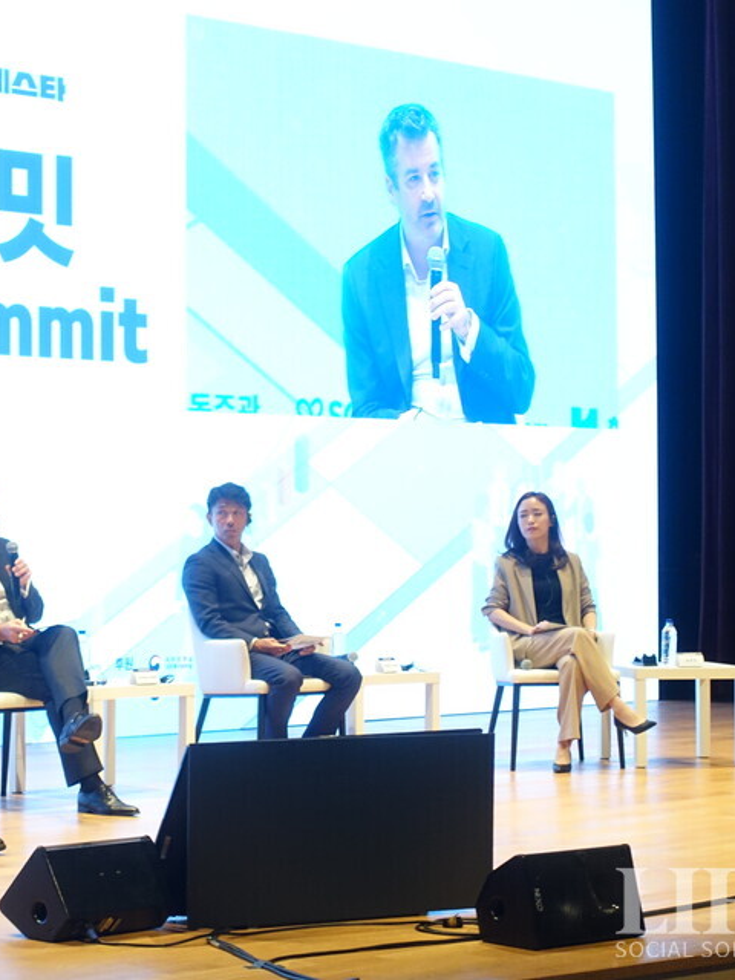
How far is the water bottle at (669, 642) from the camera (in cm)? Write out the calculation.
Edges: (668, 618), (668, 666)
Actual size: about 22.1 cm
Apparent size = 666 - 618 = 48 px
Focal length: about 2860 px
Depth = focal length * actual size / apparent size = 2860 * 22.1 / 48 = 1316.8 cm
